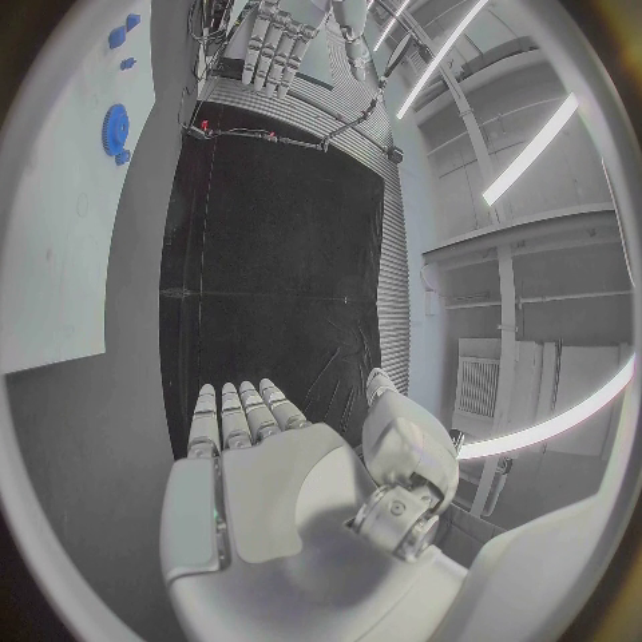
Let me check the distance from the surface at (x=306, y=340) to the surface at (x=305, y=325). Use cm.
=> Measured in 3D, the distance from the surface at (x=306, y=340) to the surface at (x=305, y=325) is 6.7 cm.
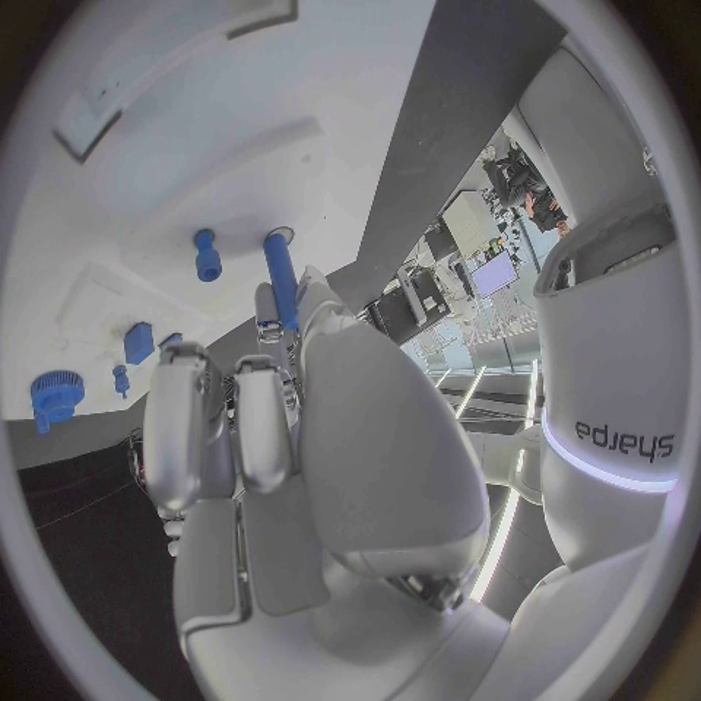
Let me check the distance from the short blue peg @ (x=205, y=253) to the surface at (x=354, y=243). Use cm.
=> Measured in 3D, the distance from the short blue peg @ (x=205, y=253) to the surface at (x=354, y=243) is 15.7 cm.
